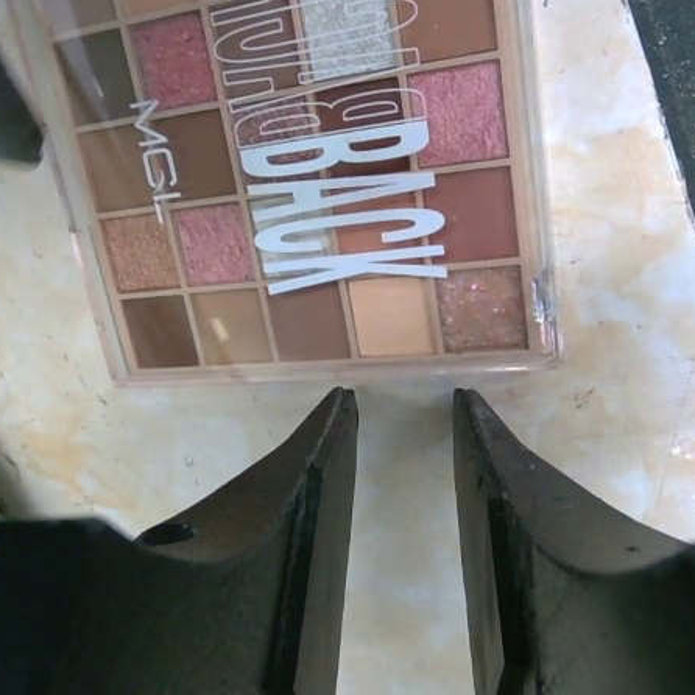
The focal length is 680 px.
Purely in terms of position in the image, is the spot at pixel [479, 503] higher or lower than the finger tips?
lower
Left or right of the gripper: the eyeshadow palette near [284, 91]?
left
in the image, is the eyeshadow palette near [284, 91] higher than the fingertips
yes
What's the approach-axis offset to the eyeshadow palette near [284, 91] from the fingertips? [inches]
1.8 inches
